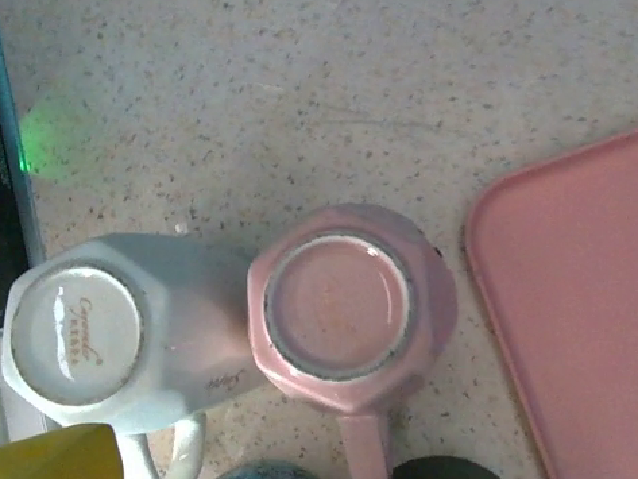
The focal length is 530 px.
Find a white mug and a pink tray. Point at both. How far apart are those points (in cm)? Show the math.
White mug: pixel (126, 328), depth ≈ 16.9 cm
Pink tray: pixel (635, 261), depth ≈ 26.2 cm
Offset across the image ≈ 21.1 cm
Depth offset = 26.2 - 16.9 = 9.3 cm
Total distance = sqrt(offset across the image^2 + depth offset^2) = sqrt(21.1^2 + 9.3^2) = 23.1 cm
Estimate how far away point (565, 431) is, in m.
0.256
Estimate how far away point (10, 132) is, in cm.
29.8
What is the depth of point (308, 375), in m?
0.160
